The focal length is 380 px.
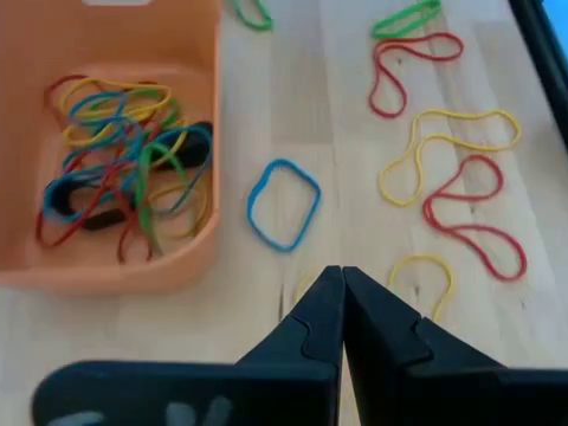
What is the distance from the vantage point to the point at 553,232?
0.863ft

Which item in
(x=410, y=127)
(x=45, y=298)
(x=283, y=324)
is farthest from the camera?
(x=410, y=127)

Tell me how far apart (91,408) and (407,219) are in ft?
0.82

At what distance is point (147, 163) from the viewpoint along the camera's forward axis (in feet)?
0.82

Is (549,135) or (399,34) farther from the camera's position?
(399,34)

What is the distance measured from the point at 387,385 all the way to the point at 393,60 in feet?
1.04

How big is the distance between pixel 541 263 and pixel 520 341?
58 mm

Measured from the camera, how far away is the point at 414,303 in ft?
0.78

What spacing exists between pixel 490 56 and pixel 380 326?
351mm

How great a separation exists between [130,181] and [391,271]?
17.5cm

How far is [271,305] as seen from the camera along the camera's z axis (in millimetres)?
235

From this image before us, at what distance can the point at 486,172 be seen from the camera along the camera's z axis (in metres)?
0.28

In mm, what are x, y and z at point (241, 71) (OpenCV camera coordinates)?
(-34, -115, 315)

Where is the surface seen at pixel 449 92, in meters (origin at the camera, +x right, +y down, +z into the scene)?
(0.137, -0.100, 0.314)

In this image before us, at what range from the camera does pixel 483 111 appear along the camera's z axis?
12.09 inches

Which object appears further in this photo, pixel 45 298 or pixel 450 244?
pixel 450 244

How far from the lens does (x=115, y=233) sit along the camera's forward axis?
0.25 metres

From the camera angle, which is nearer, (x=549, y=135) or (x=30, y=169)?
(x=30, y=169)

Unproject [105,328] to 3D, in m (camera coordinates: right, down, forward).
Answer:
(-0.105, 0.068, 0.227)

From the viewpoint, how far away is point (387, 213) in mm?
265

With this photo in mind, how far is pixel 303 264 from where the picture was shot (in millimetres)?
247

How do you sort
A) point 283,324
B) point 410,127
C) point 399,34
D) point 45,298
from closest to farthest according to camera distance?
point 283,324
point 45,298
point 410,127
point 399,34

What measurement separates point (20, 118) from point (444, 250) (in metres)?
0.29
